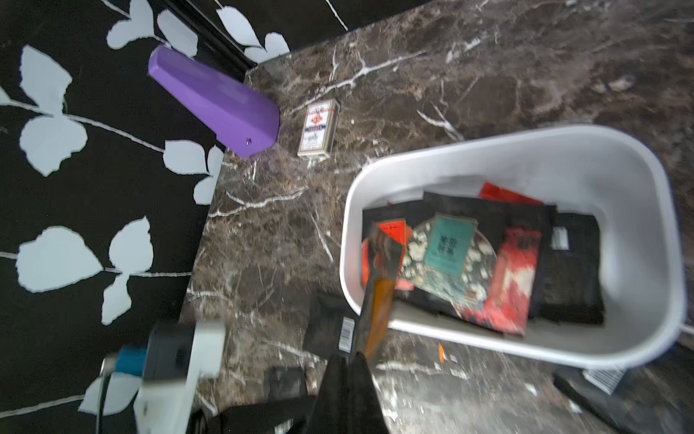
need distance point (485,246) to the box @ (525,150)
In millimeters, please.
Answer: Point (485,246) and the box @ (525,150) sit about 91mm from each other.
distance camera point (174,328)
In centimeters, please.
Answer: The z-distance from the camera to point (174,328) is 15.9cm.
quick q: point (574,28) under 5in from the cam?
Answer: No.
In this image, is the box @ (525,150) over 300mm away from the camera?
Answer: No.
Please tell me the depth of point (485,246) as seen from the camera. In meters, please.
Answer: The z-distance from the camera to point (485,246) is 0.209m.
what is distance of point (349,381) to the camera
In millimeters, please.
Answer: From where the picture was taken, point (349,381) is about 74mm away.
